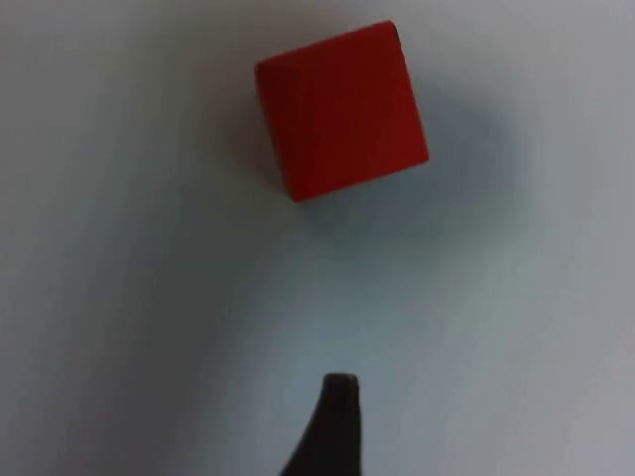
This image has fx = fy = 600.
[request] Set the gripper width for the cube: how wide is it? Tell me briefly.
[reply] Somewhere near 2.0 inches.
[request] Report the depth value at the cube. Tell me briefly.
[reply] I'd estimate 8.2 inches.
